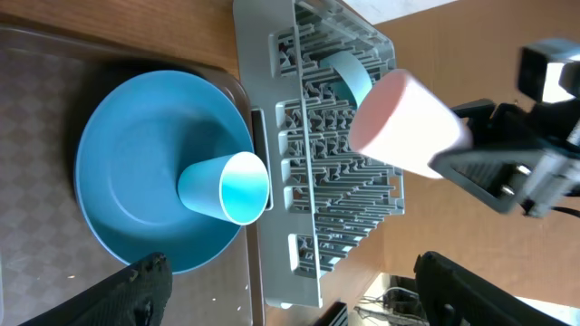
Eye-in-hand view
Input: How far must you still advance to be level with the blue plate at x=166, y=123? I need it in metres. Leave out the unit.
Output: 0.245
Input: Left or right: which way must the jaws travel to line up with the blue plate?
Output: left
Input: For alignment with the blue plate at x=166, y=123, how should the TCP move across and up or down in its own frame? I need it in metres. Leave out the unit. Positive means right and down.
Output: [-0.142, 0.033]
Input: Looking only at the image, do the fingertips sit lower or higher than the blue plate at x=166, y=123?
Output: lower
